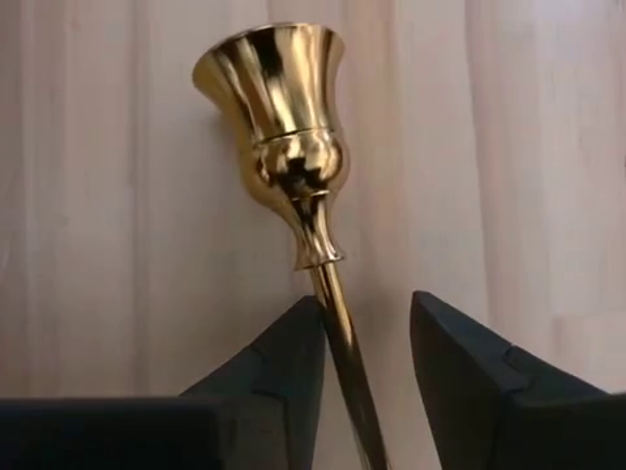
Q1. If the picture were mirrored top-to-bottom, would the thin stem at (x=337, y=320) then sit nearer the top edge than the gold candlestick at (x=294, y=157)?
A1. yes

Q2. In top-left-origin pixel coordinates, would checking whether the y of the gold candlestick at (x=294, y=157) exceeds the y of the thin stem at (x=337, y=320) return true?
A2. no

